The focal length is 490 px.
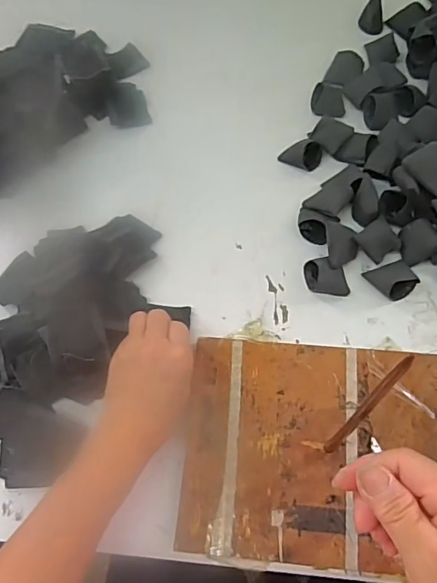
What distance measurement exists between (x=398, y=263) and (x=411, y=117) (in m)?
0.182

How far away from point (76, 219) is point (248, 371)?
0.246 m

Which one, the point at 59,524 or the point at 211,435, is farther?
the point at 211,435

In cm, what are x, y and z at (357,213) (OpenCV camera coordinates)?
(14.0, -7.8, 49.5)

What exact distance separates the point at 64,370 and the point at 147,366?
83mm

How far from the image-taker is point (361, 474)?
0.255 meters

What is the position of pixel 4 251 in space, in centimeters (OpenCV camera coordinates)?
(-22.6, -4.2, 51.8)

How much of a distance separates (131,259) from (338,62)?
342 mm

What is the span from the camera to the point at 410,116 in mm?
546

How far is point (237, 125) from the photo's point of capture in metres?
0.576

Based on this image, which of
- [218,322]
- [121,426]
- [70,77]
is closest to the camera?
[121,426]

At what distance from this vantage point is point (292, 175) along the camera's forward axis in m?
0.528

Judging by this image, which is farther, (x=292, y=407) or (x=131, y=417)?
(x=292, y=407)

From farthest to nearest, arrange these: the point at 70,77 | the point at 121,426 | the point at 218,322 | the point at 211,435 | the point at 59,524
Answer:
the point at 70,77 > the point at 218,322 > the point at 211,435 > the point at 121,426 > the point at 59,524

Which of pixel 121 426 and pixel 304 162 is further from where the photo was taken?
pixel 304 162

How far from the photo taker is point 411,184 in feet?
1.496

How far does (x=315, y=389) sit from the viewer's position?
420 mm

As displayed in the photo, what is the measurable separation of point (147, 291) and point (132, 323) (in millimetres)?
64

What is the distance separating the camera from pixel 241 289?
47.8cm

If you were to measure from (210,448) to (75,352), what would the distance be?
0.140 metres

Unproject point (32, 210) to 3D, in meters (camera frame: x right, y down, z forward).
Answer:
(-0.200, -0.086, 0.528)

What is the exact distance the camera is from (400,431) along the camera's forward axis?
0.403 m

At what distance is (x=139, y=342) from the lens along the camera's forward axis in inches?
15.59
